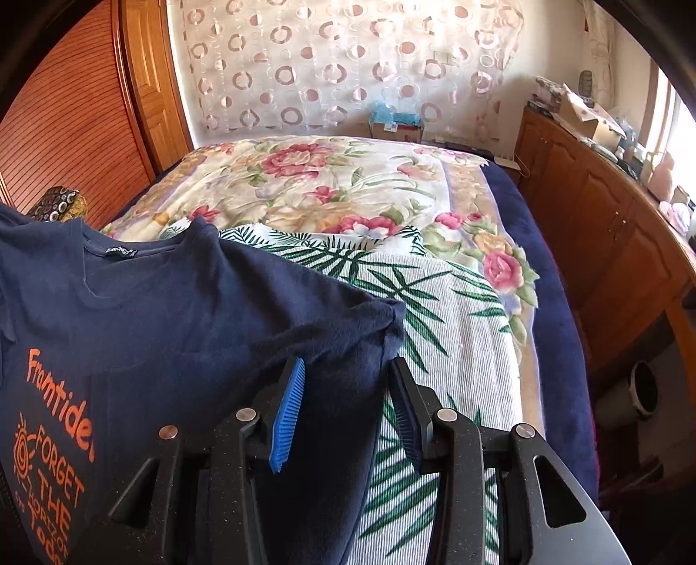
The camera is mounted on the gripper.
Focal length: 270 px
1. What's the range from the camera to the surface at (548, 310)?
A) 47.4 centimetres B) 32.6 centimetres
A
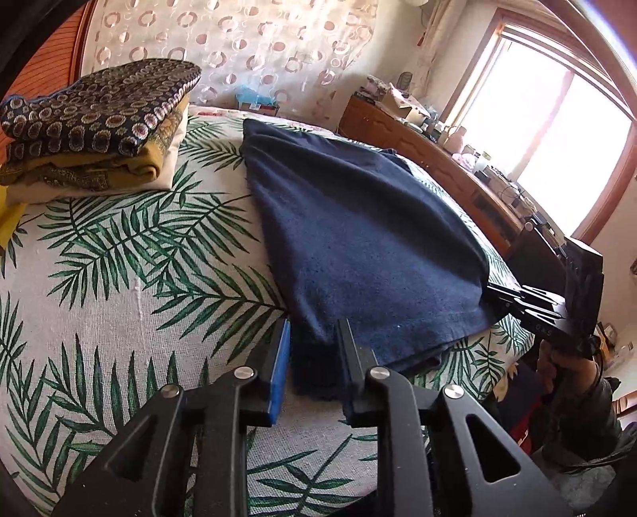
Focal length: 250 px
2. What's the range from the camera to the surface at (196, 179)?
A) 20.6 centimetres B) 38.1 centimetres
A
